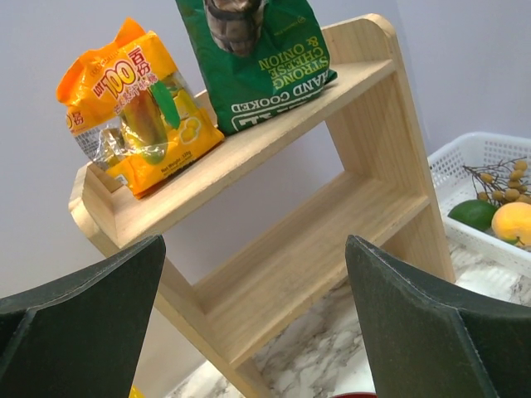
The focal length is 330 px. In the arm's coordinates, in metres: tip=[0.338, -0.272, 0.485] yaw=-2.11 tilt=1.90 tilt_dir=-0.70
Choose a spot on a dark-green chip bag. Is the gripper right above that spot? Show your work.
Dark-green chip bag: at (264, 66)
Going straight down, the gripper lands: below the image
Error right in the image ≈ 0.021 m
Error up in the image ≈ 0.275 m
Image right, in the arm's axes = (cos(yaw), sin(yaw)) = (cos(-2.11), sin(-2.11)) = (-0.513, -0.858)
Image up, in the arm's axes = (-sin(yaw), cos(yaw)) = (0.858, -0.513)
Move = error right × image right + error up × image up = 0.021 × (-0.513, -0.858) + 0.275 × (0.858, -0.513) = (0.225, -0.159) m
Goal = tip + move = (0.338, -0.272) + (0.225, -0.159) = (0.563, -0.431) m
Distance to move = √(0.225² + (-0.159)²) = 0.276 m
Lined up (within 0.02 m)? 0.276 ≥ 0.02, so no
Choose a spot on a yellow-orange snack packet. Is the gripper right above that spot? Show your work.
Yellow-orange snack packet: at (135, 119)
Going straight down, the gripper lands: below the image
Error right in the image ≈ -0.133 m
Error up in the image ≈ 0.244 m
Image right, in the arm's axes = (cos(yaw), sin(yaw)) = (cos(-2.11), sin(-2.11)) = (-0.513, -0.858)
Image up, in the arm's axes = (-sin(yaw), cos(yaw)) = (0.858, -0.513)
Move = error right × image right + error up × image up = -0.133 × (-0.513, -0.858) + 0.244 × (0.858, -0.513) = (0.278, -0.011) m
Goal = tip + move = (0.338, -0.272) + (0.278, -0.011) = (0.616, -0.283) m
Distance to move = √(0.278² + (-0.011)²) = 0.278 m
Lined up (within 0.02 m)? 0.278 ≥ 0.02, so no
